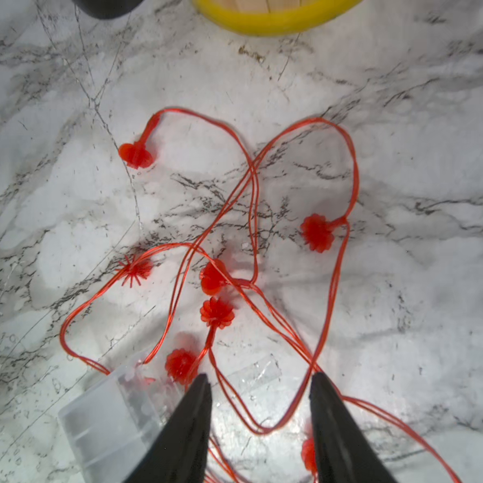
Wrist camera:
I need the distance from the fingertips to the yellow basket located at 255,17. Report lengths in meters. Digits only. 0.179
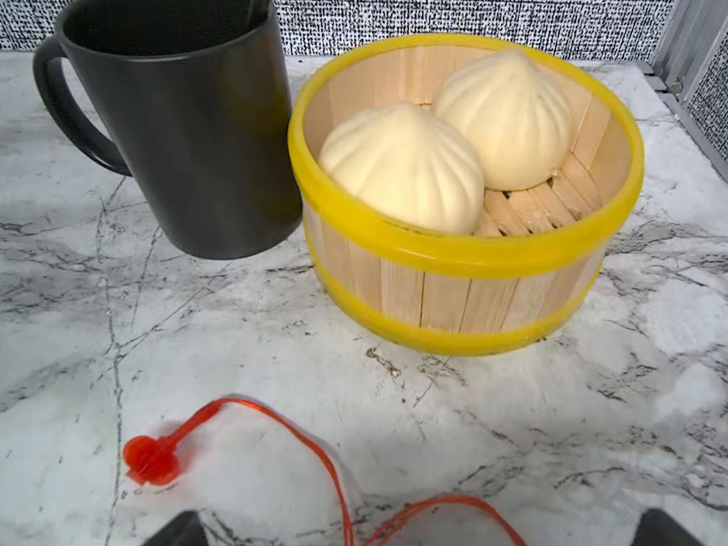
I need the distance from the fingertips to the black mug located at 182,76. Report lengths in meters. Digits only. 0.166
